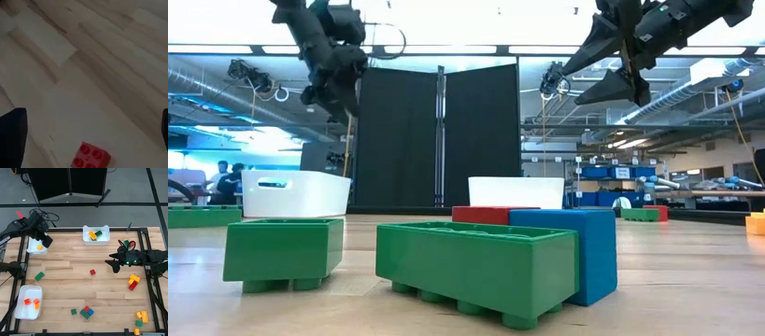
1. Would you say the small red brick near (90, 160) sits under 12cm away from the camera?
No
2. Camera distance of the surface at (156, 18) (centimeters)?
38.9cm
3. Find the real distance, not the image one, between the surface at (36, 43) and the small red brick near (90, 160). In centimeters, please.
25.7cm
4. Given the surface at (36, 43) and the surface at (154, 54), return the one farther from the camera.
The surface at (36, 43)
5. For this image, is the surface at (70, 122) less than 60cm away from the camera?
Yes
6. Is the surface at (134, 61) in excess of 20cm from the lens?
Yes
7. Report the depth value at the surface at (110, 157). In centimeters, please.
29.8cm
